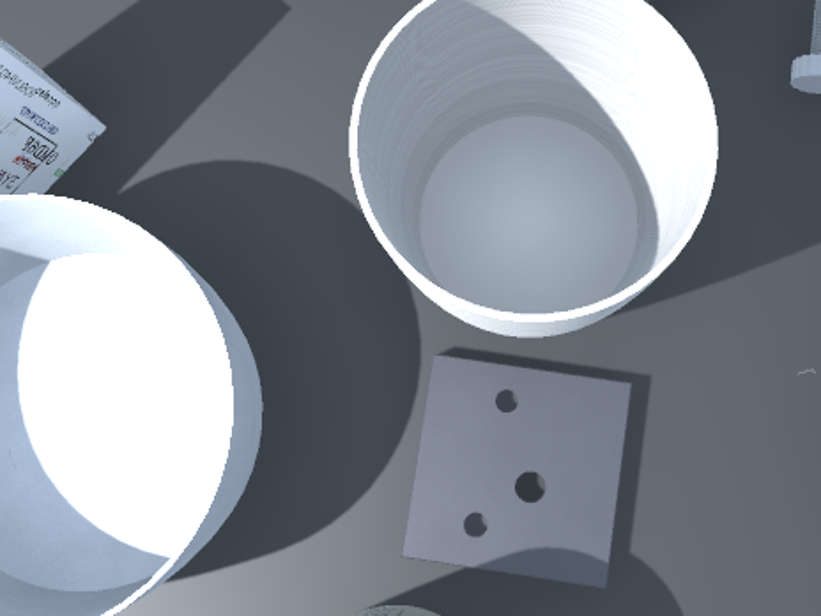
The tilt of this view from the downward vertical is 9°.
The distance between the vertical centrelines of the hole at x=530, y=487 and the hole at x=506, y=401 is 3 centimeters.
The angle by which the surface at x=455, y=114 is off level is 84°.
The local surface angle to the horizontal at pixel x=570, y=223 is 0°.
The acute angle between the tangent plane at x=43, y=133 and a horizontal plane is 90°.
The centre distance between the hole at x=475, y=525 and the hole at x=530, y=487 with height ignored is 2 centimeters.
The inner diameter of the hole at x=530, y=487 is 1 centimeter.
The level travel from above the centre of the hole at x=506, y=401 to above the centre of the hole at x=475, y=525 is 4 centimeters.
